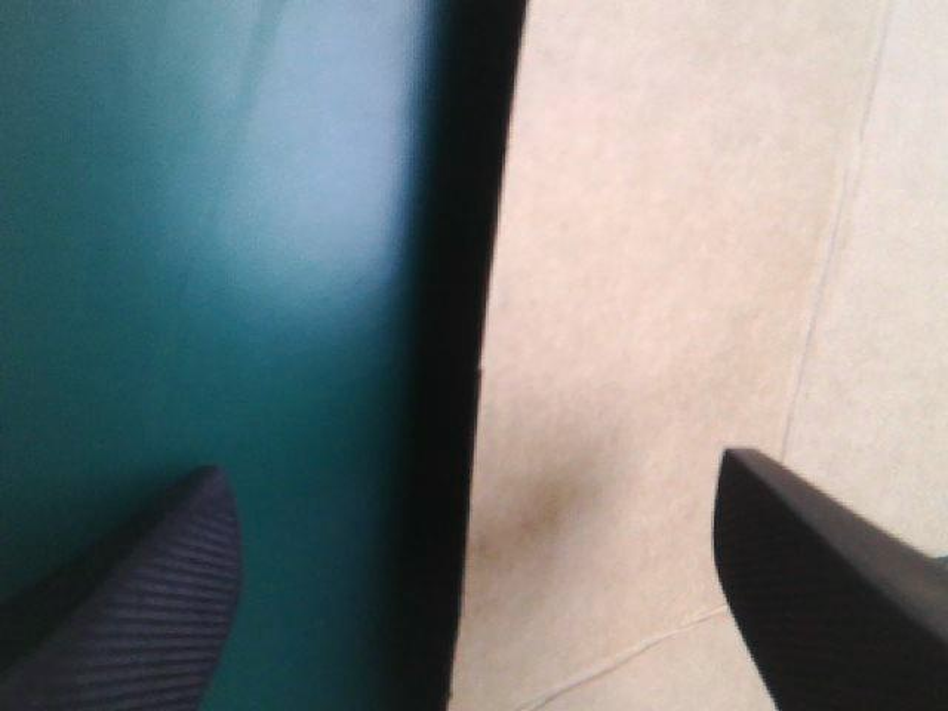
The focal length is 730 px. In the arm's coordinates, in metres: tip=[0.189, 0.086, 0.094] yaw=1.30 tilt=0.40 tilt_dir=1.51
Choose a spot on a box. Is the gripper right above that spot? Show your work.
Box: pixel (667, 296)
Where the gripper would land: (471, 504)
Error right in the image ≈ 0.045 m
Error up in the image ≈ 0.028 m
Image right, in the arm's axes = (cos(yaw), sin(yaw)) = (cos(1.30), sin(1.30)) = (0.267, 0.964)
Image up, in the arm's axes = (-sin(yaw), cos(yaw)) = (-0.964, 0.267)
Move = error right × image right + error up × image up = 0.045 × (0.267, 0.964) + 0.028 × (-0.964, 0.267) = (-0.015, 0.051) m
Goal = tip + move = (0.189, 0.086) + (-0.015, 0.051) = (0.174, 0.137) m
Length of the move = √((-0.015)² + 0.051²) = 0.053 m
Lined up (within 0.02 m)? 0.053 ≥ 0.02, so no
